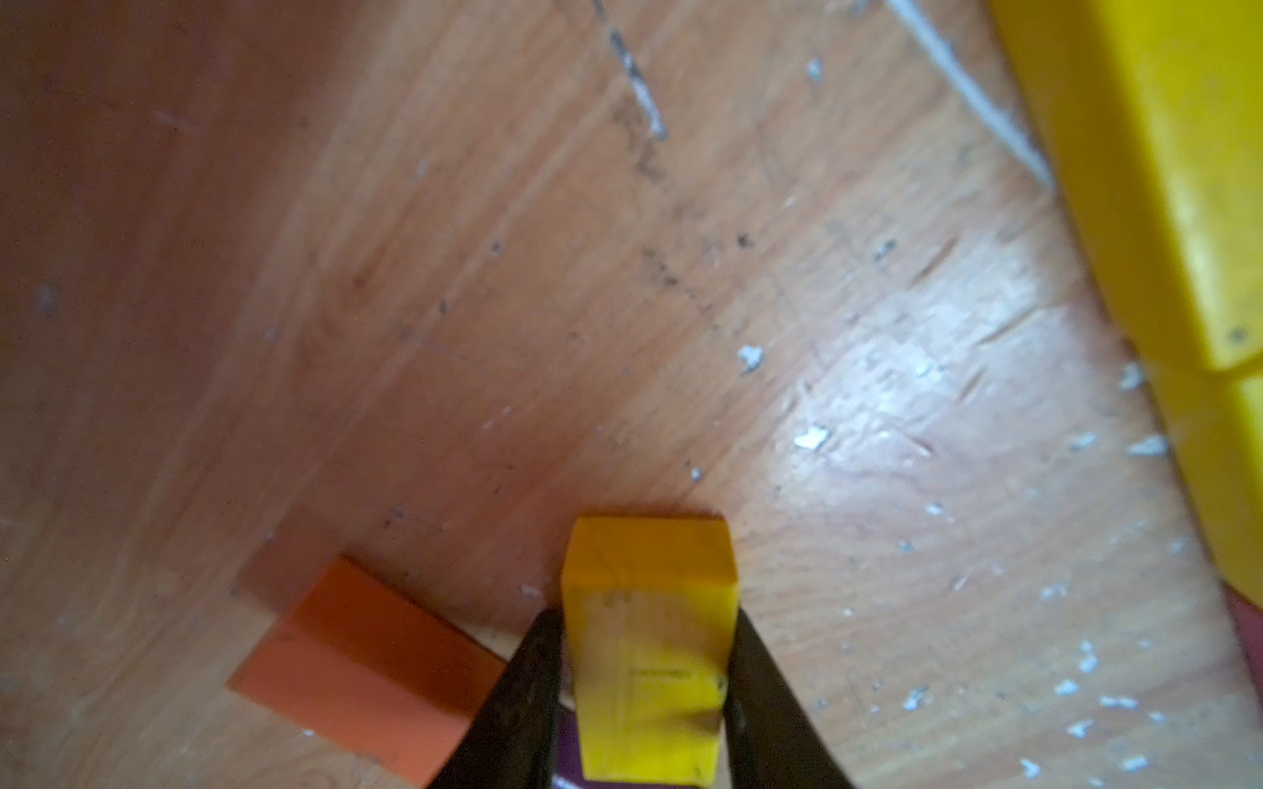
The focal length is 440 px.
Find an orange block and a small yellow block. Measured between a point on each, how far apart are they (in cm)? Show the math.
Orange block: at (362, 667), depth ≈ 8.2 cm
Small yellow block: at (651, 590), depth ≈ 7.1 cm
Offset in the image plane ≈ 5.7 cm
Depth offset = 8.2 - 7.1 = 1.1 cm
Total distance = √(offset in the image plane² + depth offset²) = √(5.7² + 1.1²) = 5.8 cm
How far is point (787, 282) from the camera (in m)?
0.06
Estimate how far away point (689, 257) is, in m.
0.06
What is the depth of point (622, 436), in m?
0.07
